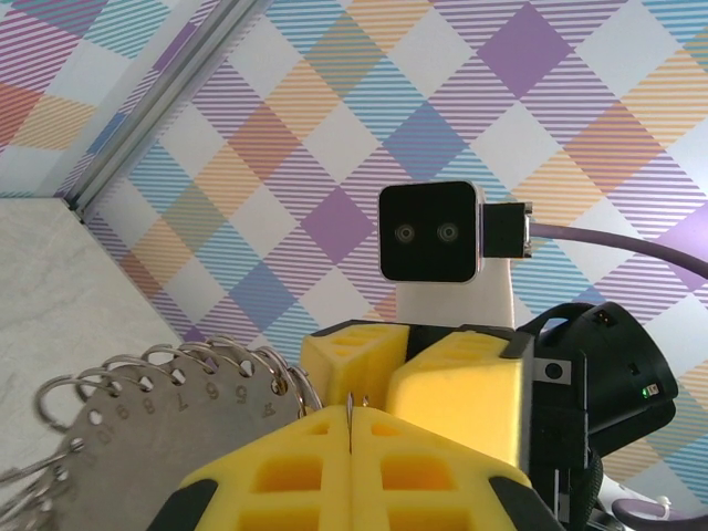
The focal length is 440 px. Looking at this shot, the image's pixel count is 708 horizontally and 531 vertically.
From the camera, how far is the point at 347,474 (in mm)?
65

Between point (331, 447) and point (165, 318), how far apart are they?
0.768 metres

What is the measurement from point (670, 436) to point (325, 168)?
640mm

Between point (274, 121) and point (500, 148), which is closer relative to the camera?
point (500, 148)

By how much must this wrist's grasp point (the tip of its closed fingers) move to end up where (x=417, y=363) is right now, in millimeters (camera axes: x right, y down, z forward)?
(16, -13, 9)

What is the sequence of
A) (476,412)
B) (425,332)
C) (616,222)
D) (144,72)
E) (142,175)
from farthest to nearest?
(142,175)
(144,72)
(616,222)
(425,332)
(476,412)

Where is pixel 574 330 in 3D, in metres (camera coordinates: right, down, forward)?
(0.120, 0.033, 0.228)

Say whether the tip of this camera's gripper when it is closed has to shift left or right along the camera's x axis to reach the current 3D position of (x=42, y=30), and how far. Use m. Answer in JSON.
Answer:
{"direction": "left", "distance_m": 0.335}

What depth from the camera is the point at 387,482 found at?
0.235ft

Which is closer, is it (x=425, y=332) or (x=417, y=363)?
(x=417, y=363)

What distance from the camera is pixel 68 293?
0.575 metres

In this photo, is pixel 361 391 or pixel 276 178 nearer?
pixel 361 391

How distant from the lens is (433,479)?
72mm

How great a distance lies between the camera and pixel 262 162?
685 millimetres

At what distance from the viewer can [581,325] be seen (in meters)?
0.229

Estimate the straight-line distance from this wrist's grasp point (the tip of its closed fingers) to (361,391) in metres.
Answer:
0.022

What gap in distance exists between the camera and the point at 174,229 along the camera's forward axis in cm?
73.7

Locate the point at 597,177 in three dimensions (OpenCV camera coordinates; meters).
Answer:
(0.339, -0.121, 0.585)

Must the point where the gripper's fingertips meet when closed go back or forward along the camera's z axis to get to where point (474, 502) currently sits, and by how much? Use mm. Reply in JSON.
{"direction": "back", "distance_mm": 35}

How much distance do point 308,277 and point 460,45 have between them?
402 mm

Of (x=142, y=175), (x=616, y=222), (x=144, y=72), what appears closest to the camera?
(x=616, y=222)

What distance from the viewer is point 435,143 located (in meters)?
0.624

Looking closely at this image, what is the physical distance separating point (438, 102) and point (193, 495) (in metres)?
0.632

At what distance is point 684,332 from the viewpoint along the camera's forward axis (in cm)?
59.5

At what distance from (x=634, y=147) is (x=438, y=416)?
2.047 feet

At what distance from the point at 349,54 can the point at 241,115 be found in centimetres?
18.9

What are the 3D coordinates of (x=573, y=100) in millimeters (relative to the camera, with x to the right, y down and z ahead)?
(302, -223, 575)
